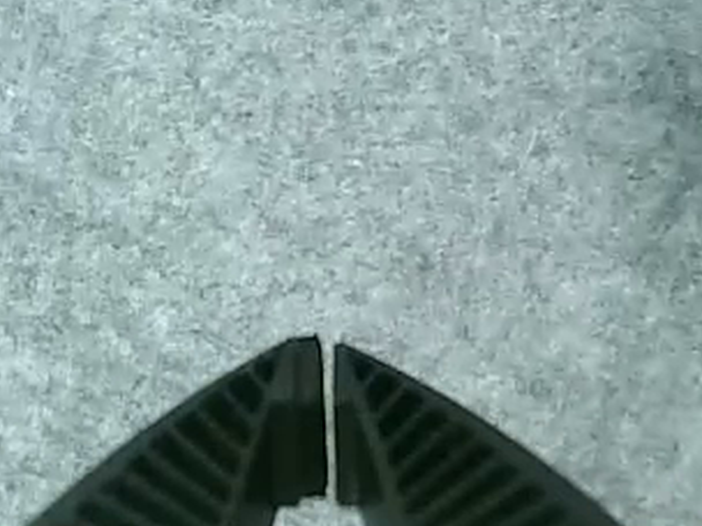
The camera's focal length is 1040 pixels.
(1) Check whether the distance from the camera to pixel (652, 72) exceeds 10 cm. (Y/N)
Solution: Y
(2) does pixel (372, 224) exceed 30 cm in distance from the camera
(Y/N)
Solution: N
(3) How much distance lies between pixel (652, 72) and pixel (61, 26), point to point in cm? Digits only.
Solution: 13.2
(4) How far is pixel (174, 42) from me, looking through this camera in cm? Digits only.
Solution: 22.9
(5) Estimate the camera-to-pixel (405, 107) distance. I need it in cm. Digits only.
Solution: 21.6
